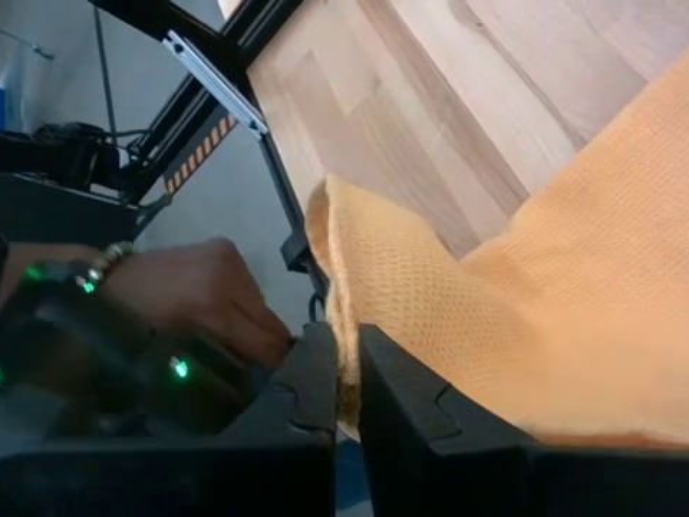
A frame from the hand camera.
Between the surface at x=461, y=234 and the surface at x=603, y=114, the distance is five inches.
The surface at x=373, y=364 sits three inches from the camera.
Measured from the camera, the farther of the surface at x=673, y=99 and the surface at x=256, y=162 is the surface at x=256, y=162.
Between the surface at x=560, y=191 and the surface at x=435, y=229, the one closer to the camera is the surface at x=560, y=191.
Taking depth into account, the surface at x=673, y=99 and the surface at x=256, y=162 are fifteen inches apart.
